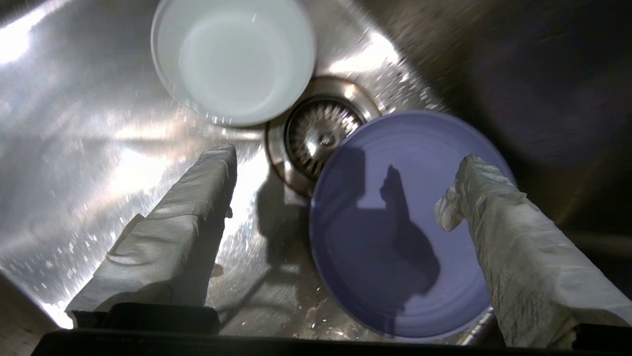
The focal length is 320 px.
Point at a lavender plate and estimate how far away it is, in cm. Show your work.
Location: (398, 267)
Endpoints: (385, 334), (426, 111)
Size in the image = sqrt((426 - 385)^2 + (334 - 111)^2) = 227 px
Physical size ≈ 19.9 cm
Depth = focal length * physical size / size in the image = 320 * 19.9 / 227 = 28.1 cm
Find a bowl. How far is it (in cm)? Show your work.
Location: (233, 46)
Endpoints: (154, 63), (314, 63)
Size in the image = 314 - 154 = 160 px
Physical size ≈ 11.7 cm
Depth = focal length * physical size / size in the image = 320 * 11.7 / 160 = 23.4 cm
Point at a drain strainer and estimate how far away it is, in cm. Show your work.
Location: (334, 108)
Endpoints: (277, 173), (354, 85)
Size in the image = sqrt((354 - 277)^2 + (173 - 85)^2) = 117 px
Physical size ≈ 11.0 cm
Depth = focal length * physical size / size in the image = 320 * 11.0 / 117 = 30.1 cm
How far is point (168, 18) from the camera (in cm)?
23.0
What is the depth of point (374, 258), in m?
0.288
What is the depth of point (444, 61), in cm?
28.3
